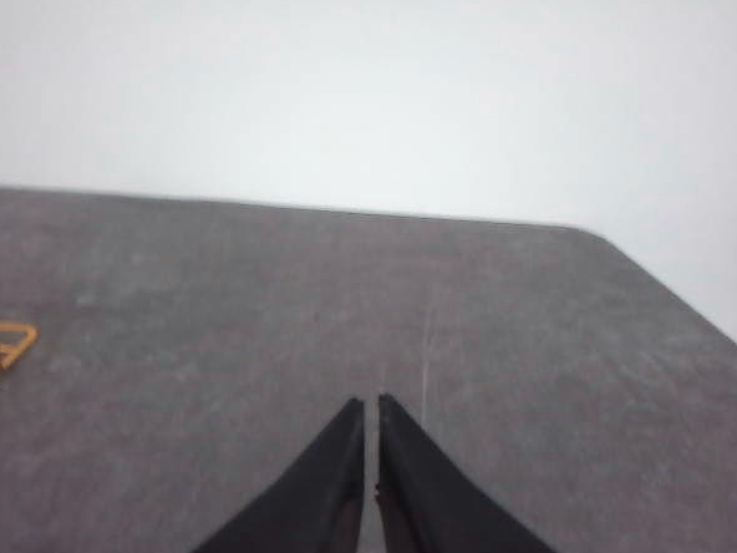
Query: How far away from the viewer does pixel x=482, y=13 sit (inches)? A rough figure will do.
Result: approximately 25 in
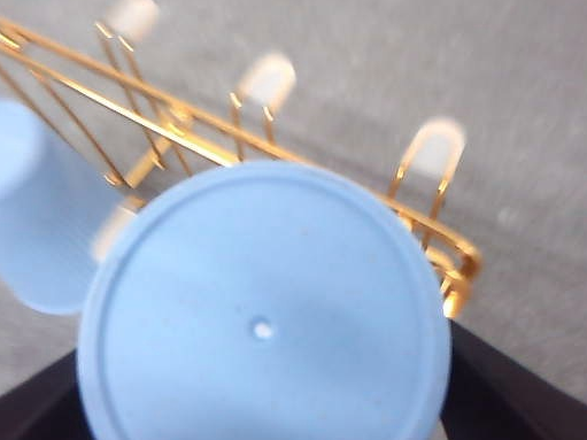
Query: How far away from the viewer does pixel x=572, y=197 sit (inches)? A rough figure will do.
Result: approximately 14 in
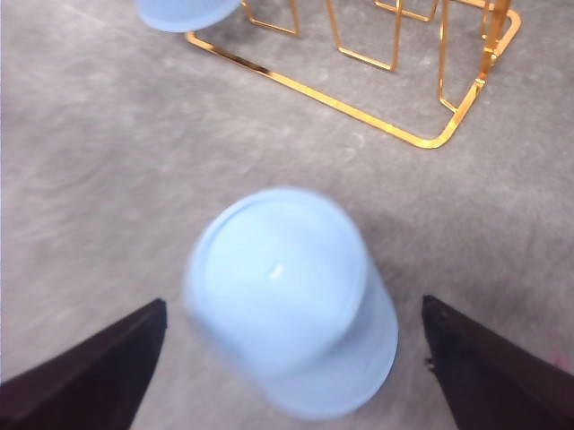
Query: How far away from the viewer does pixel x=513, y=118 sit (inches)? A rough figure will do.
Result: approximately 10 in
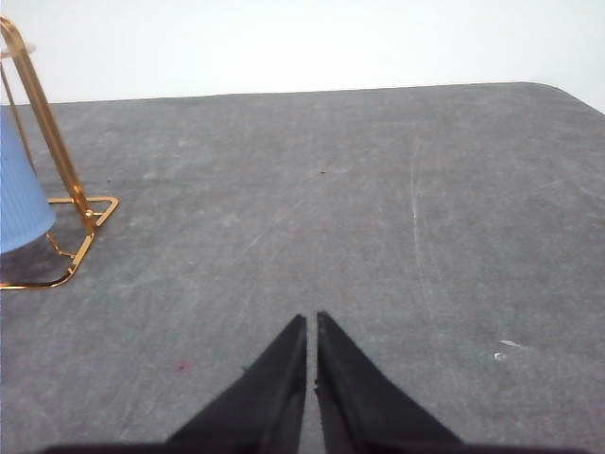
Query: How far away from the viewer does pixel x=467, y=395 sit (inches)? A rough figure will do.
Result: approximately 9 in
